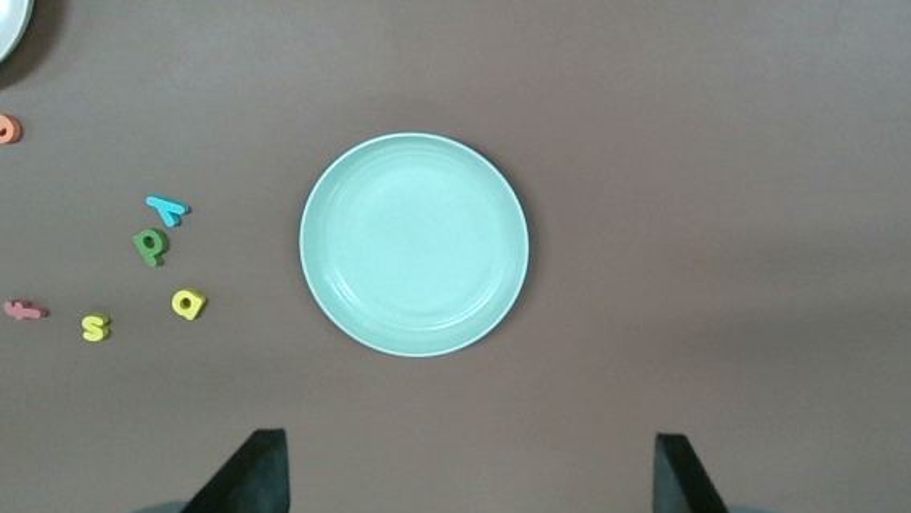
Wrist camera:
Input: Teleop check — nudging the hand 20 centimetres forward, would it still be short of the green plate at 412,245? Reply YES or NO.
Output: YES
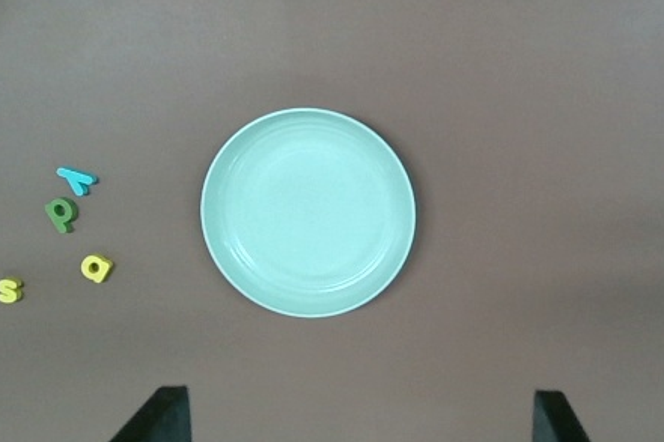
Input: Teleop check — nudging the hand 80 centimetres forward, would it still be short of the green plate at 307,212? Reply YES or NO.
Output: NO
